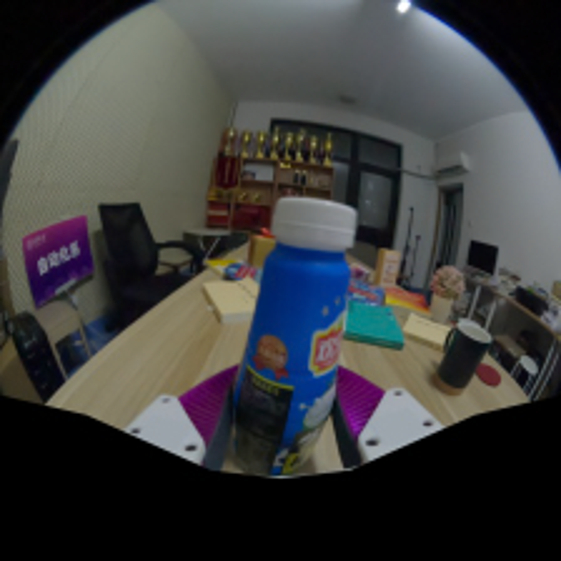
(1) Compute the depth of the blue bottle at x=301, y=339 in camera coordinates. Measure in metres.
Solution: 0.08 m
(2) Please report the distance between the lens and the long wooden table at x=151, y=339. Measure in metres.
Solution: 0.31 m
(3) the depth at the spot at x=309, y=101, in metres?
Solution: 2.67 m
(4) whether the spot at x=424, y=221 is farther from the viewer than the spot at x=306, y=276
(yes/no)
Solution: yes
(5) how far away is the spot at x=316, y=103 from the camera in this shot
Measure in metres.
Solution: 2.72 m
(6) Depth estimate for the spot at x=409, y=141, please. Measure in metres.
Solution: 2.84 m
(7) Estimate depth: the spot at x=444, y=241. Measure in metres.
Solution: 3.06 m
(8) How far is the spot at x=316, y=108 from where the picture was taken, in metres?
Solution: 2.78 m
